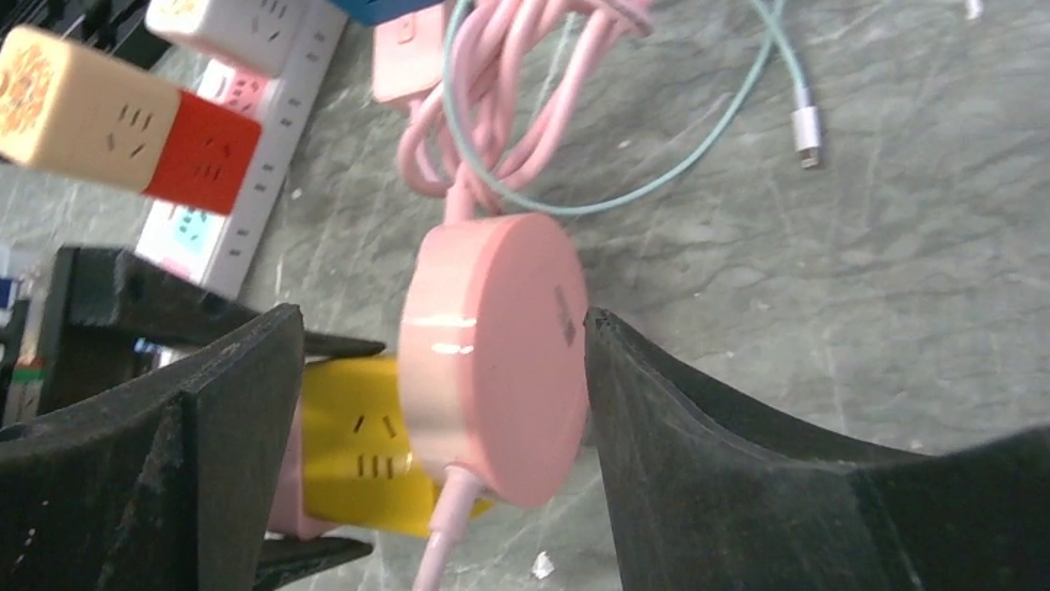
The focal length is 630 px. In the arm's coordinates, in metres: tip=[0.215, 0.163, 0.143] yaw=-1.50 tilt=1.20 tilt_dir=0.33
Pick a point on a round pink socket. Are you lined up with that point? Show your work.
Round pink socket: at (491, 332)
Spot straight below the gripper: (635, 353)
Error right in the picture ≈ -0.012 m
Error up in the picture ≈ 0.001 m
Picture right, in the arm's axes = (cos(yaw), sin(yaw)) = (cos(-1.50), sin(-1.50)) = (0.071, -0.997)
Picture up, in the arm's axes = (-sin(yaw), cos(yaw)) = (0.997, 0.071)
Move = error right × picture right + error up × picture up = -0.012 × (0.071, -0.997) + 0.001 × (0.997, 0.071) = (0.000, 0.012) m
Goal = tip + move = (0.215, 0.163) + (0.000, 0.012) = (0.215, 0.175) m
Distance to move = √(0.000² + 0.012²) = 0.012 m
Lined up (within 0.02 m)? 0.012 < 0.02, so yes
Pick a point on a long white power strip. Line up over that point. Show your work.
Long white power strip: at (198, 242)
Spot straight below the gripper: (635, 353)
Error right in the picture ≈ -0.249 m
Error up in the picture ≈ 0.072 m
Picture right, in the arm's axes = (cos(yaw), sin(yaw)) = (cos(-1.50), sin(-1.50)) = (0.071, -0.997)
Picture up, in the arm's axes = (-sin(yaw), cos(yaw)) = (0.997, 0.071)
Move = error right × picture right + error up × picture up = -0.249 × (0.071, -0.997) + 0.072 × (0.997, 0.071) = (0.054, 0.253) m
Goal = tip + move = (0.215, 0.163) + (0.054, 0.253) = (0.269, 0.416) m
Distance to move = √(0.054² + 0.253²) = 0.259 m
Lined up before the move (within 0.02 m)? 0.259 ≥ 0.02, so no
